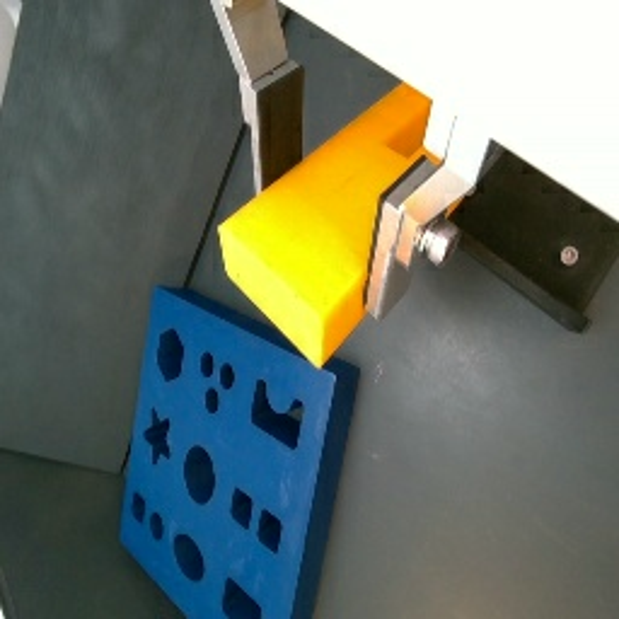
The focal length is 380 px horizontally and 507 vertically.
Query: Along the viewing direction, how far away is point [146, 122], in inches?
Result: Depth: 15.1 inches.
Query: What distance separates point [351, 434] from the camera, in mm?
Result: Depth: 343 millimeters.
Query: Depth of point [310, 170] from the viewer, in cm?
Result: That's 17.0 centimeters.
